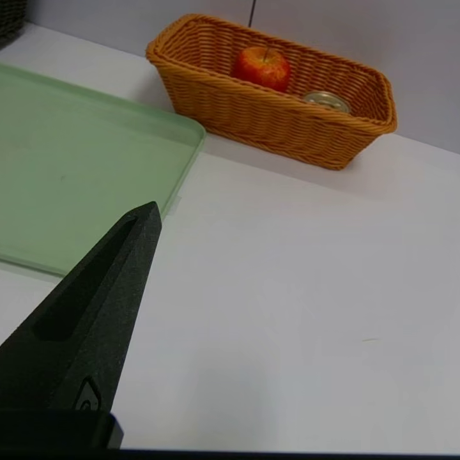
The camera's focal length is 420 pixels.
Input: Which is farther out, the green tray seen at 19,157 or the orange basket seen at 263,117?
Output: The orange basket.
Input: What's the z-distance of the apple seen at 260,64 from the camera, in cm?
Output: Looks like 52.2 centimeters.
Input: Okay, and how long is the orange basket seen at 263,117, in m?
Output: It's about 0.278 meters long.
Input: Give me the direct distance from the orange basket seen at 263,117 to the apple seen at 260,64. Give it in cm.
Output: About 9.0 centimeters apart.
